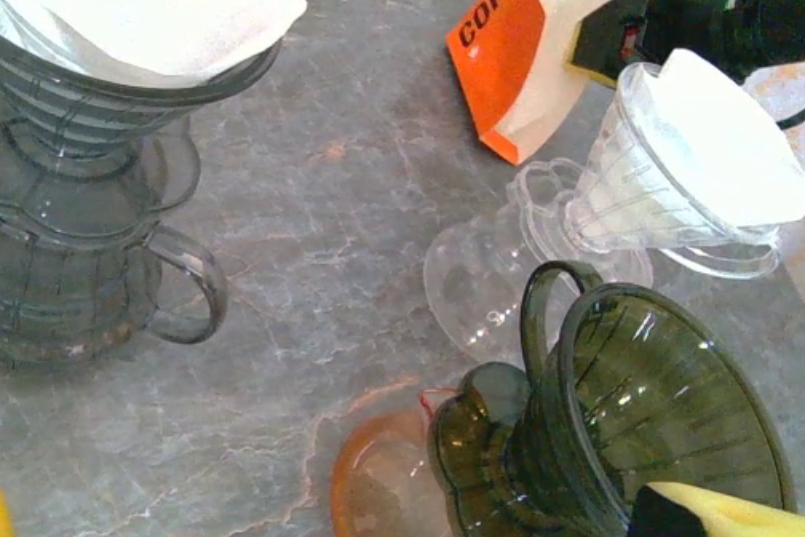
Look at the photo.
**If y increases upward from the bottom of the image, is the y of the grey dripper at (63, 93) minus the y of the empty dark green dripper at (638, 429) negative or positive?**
Positive.

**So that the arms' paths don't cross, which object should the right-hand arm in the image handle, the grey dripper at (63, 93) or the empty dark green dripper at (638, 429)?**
The empty dark green dripper.

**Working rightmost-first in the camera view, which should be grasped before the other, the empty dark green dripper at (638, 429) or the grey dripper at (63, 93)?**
The empty dark green dripper.

